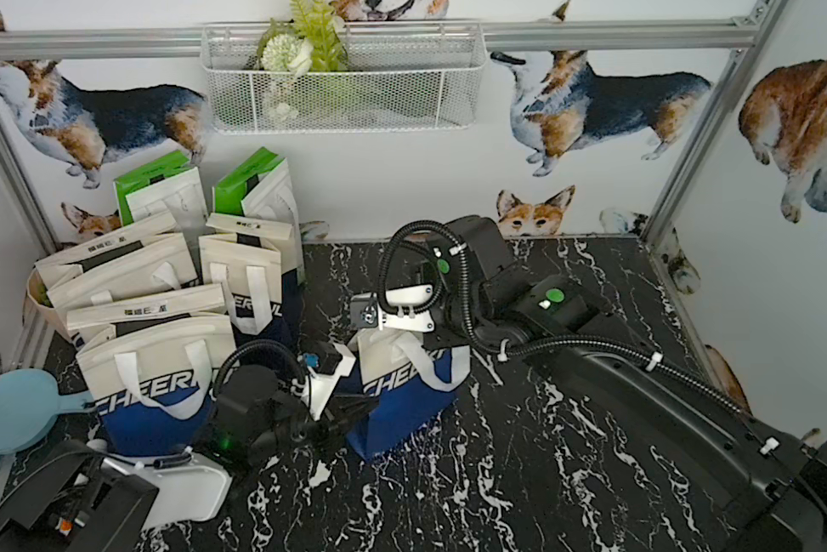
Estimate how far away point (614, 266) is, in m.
1.21
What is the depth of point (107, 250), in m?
0.85
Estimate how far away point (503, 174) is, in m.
1.18
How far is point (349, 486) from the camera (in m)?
0.93
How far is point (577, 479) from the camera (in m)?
0.93
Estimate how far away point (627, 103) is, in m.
1.06
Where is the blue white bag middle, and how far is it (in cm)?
(150, 368), 82.4 cm
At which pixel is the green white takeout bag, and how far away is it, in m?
(170, 188), 0.965 m
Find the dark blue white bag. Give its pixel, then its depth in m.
(240, 258), 0.867 m
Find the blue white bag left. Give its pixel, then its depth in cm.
(155, 258), 88.1 cm
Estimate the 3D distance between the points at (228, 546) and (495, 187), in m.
0.78
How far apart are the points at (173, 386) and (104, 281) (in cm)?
17.0
